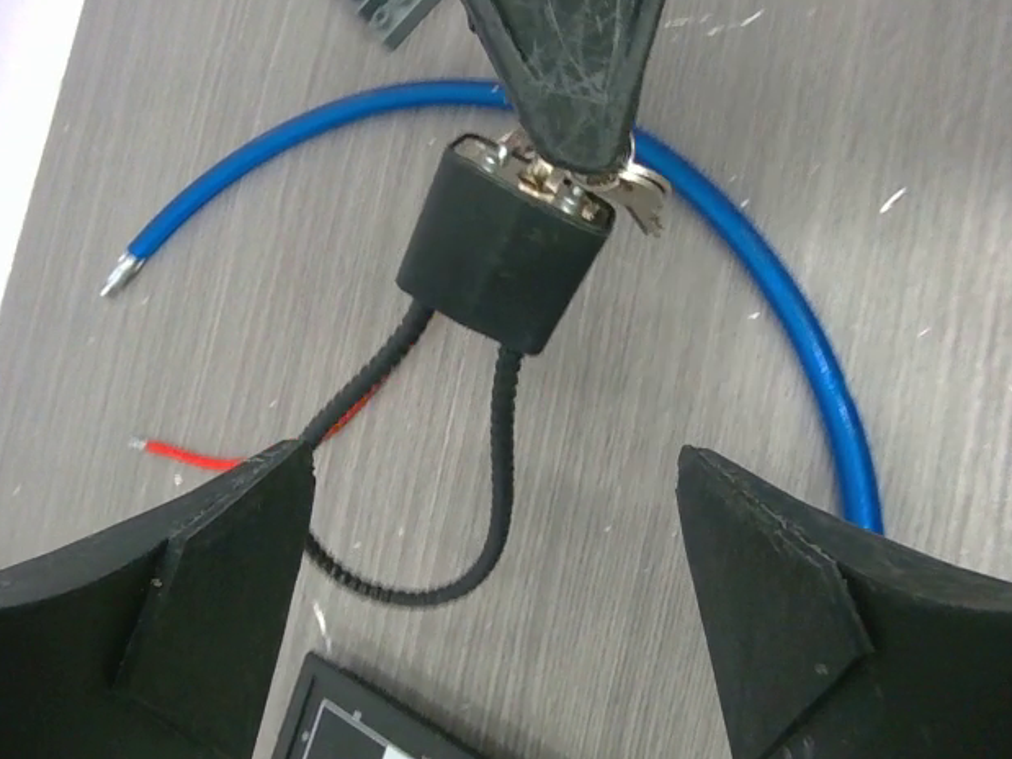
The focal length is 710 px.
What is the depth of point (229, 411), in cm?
37.4
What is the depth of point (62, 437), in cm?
43.2
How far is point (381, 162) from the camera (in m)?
0.354
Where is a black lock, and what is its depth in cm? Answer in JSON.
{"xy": [512, 231], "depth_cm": 12.5}
